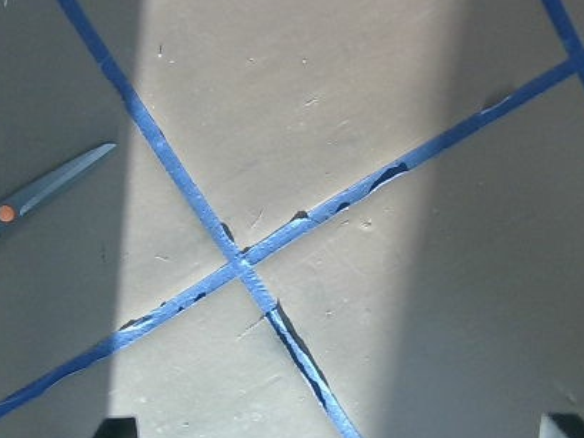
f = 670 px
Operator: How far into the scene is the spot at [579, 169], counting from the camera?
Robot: approximately 40.9 cm
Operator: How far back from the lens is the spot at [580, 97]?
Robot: approximately 40.2 cm
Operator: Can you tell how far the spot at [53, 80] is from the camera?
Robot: approximately 40.1 cm
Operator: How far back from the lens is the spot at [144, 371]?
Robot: approximately 42.8 cm
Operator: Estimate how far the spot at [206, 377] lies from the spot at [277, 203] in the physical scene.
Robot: approximately 12.3 cm
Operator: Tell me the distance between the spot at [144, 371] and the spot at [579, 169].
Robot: approximately 30.0 cm
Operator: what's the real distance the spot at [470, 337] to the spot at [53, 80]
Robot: approximately 30.2 cm
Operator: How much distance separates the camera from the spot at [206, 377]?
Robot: approximately 42.9 cm
